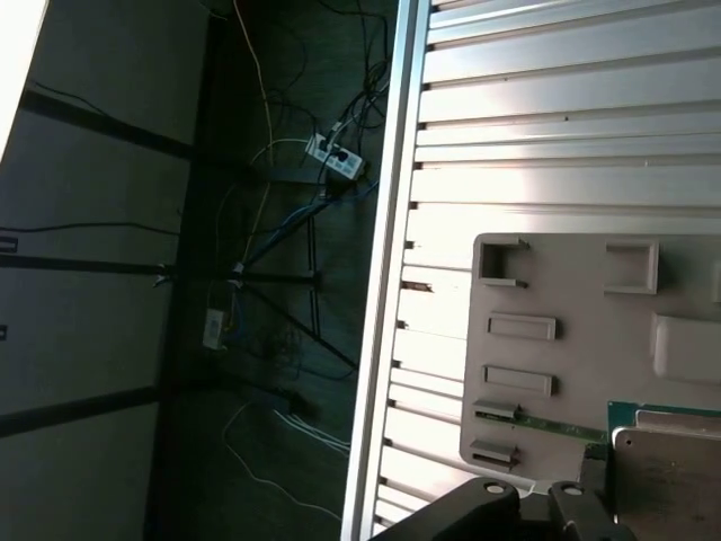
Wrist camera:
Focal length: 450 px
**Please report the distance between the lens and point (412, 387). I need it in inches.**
Roughly 14.9 in

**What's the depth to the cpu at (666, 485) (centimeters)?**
Roughly 11.5 cm

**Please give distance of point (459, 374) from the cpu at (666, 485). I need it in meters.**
Roughly 0.254 m

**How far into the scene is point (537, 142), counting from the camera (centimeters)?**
Roughly 35.3 cm

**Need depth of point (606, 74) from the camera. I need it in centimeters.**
Roughly 33.3 cm

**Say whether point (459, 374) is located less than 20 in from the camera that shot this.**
Yes

